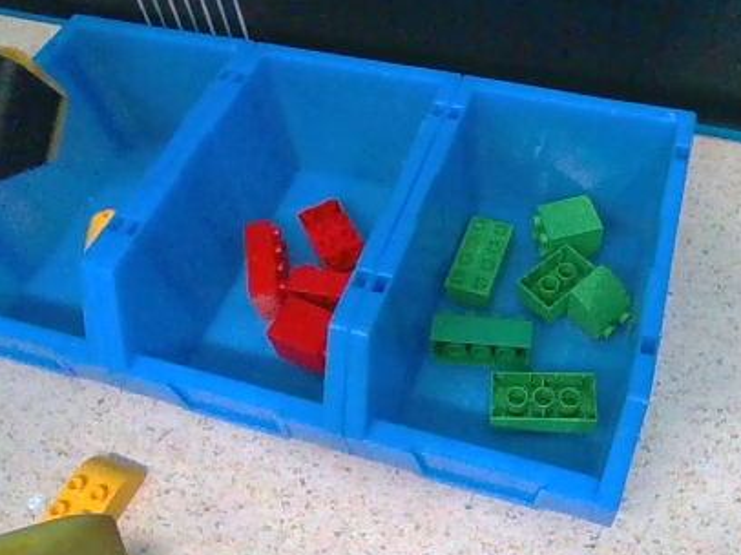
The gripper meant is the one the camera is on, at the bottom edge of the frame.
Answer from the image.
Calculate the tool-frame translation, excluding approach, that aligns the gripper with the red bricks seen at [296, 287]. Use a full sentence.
Aligning the claw with the red bricks seen at [296, 287] in the end effector's frame takes 11.6 cm to the left and 13.8 cm down.
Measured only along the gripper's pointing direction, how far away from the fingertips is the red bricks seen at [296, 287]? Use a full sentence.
The remaining forward travel before the fingers are even with the red bricks seen at [296, 287] is 35.4 cm.
